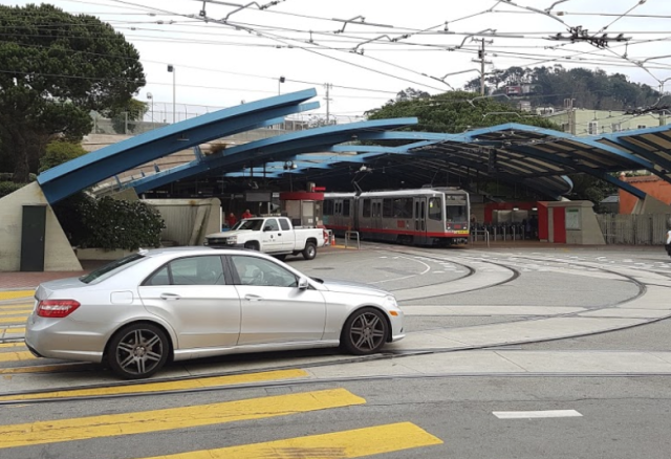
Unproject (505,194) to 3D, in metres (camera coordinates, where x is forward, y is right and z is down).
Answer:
(53.88, 13.63, -2.81)

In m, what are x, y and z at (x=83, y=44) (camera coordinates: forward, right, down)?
(35.01, -12.95, -9.51)

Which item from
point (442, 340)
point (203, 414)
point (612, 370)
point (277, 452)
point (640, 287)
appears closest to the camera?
point (277, 452)

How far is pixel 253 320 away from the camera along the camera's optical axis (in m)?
7.85

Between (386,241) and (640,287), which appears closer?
(640,287)

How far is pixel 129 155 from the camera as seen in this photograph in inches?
966

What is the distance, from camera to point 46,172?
2236 cm

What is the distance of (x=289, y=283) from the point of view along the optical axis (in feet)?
27.2

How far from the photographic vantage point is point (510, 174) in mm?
45942

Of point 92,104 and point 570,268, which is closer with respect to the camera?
point 570,268

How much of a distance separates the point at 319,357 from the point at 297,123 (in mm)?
38351

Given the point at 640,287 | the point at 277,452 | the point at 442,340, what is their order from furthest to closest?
the point at 640,287
the point at 442,340
the point at 277,452

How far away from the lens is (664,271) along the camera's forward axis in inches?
861

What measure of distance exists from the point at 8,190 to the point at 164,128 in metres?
6.41

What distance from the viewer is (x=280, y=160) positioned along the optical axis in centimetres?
3743

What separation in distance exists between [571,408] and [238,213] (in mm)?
42473

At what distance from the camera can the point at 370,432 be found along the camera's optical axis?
5.64 m

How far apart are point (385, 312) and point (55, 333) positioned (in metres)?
3.90

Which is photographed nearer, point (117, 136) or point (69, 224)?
point (69, 224)

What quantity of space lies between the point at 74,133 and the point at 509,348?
103 ft

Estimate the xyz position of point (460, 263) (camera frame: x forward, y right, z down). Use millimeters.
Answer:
(25586, 4751, 1292)

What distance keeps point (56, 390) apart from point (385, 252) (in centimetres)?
2564

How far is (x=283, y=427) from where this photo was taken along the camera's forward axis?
228 inches
